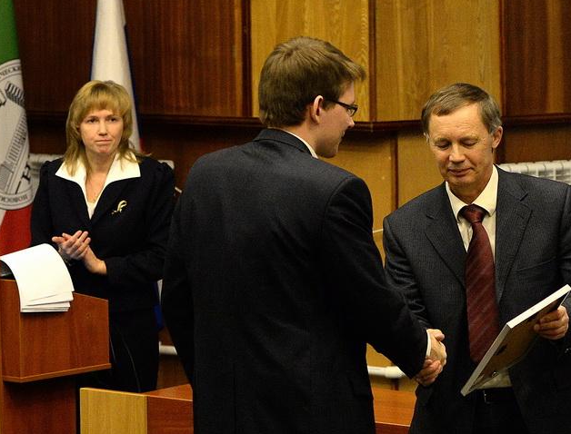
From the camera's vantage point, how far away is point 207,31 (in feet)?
32.8

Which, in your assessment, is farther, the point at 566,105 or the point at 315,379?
the point at 566,105

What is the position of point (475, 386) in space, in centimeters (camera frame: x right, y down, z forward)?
(40, 36, 471)

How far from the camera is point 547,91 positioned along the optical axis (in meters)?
9.85

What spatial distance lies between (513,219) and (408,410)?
1738mm

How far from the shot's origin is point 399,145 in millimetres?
9261

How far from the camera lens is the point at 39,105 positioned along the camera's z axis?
11.0 metres

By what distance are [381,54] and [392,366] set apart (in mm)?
1327

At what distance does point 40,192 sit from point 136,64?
2.25 m

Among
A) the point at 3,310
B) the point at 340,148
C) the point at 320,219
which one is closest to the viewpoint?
the point at 320,219

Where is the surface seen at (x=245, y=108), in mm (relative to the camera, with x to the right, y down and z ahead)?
(-173, -475, 9821)

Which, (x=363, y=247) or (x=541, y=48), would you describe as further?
(x=541, y=48)

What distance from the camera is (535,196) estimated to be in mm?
5032

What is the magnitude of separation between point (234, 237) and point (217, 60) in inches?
214

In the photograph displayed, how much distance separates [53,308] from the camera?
7393 millimetres

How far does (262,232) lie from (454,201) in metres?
0.82

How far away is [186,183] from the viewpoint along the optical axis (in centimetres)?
482

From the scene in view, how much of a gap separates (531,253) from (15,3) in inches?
257

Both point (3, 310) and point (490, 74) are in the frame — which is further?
point (490, 74)

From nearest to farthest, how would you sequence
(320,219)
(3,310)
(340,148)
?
(320,219), (3,310), (340,148)

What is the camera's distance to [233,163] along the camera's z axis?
4662 millimetres

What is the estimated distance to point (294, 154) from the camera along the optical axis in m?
4.60

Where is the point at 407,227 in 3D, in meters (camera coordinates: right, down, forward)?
(0.28, 0.02, 5.19)
